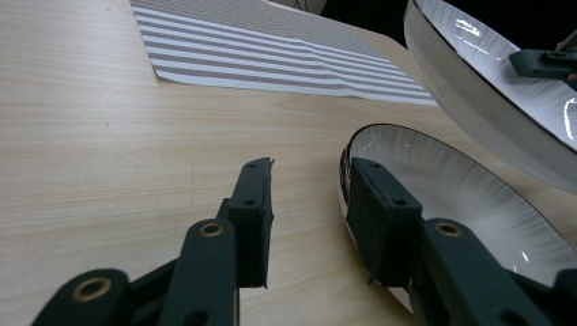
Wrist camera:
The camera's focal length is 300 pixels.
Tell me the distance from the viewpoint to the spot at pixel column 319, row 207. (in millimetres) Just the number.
202
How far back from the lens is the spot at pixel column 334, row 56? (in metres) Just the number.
0.451
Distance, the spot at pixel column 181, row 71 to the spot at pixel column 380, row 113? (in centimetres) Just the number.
23.1
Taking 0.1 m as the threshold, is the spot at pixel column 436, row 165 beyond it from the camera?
yes
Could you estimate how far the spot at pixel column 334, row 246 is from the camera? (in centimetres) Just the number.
18.2
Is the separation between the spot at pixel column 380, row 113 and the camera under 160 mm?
no
